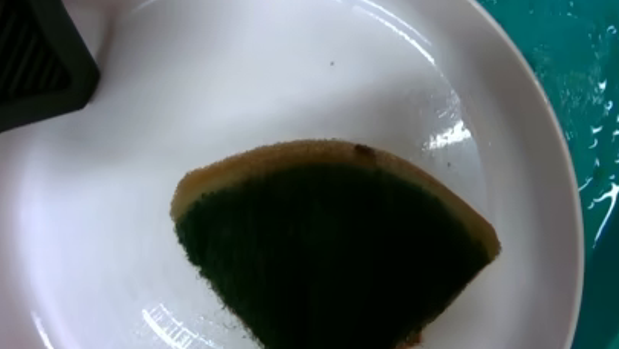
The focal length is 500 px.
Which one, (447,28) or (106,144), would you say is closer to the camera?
(447,28)

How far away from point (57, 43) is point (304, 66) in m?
0.070

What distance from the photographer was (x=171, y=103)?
0.534ft

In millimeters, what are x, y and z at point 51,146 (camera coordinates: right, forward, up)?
(-88, 171, 10)

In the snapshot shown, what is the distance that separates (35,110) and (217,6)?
2.45 inches

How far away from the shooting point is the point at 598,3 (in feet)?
0.458

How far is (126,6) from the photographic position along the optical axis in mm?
160

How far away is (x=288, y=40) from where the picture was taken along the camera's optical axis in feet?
0.509

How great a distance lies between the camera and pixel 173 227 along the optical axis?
16.5 cm

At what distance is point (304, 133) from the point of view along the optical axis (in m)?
0.155

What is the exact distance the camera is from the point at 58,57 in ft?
0.450

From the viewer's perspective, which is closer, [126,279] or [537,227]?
[537,227]

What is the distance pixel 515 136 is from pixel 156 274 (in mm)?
121

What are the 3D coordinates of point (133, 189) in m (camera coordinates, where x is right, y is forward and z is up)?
(-0.059, 0.167, -0.005)

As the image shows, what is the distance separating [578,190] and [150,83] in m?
0.133

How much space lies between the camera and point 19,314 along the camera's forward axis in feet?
0.569

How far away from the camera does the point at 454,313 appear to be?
5.87 inches

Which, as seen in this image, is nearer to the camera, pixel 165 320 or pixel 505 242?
pixel 505 242

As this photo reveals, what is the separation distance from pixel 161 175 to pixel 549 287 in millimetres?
124

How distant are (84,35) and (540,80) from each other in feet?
0.469

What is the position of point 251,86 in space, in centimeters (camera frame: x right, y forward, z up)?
(-1.8, 15.8, 2.8)
